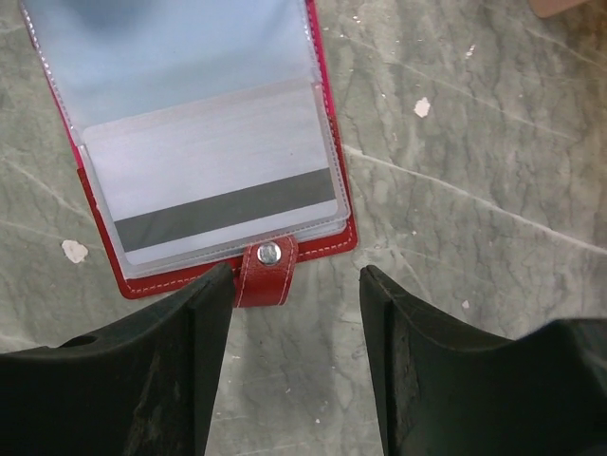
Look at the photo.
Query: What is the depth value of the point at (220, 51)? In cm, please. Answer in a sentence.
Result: The range from the camera to the point at (220, 51) is 13.4 cm.
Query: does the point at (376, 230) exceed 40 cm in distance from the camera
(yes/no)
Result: No
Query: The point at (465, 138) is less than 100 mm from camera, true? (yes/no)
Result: No
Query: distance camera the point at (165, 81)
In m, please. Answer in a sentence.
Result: Relative to the camera, the point at (165, 81) sits at a depth of 0.134 m.
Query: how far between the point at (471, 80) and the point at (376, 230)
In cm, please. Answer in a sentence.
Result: distance from the point at (471, 80) to the point at (376, 230) is roughly 7.7 cm
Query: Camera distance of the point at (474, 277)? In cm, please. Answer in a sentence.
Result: From where the picture was taken, the point at (474, 277) is about 18.2 cm away.
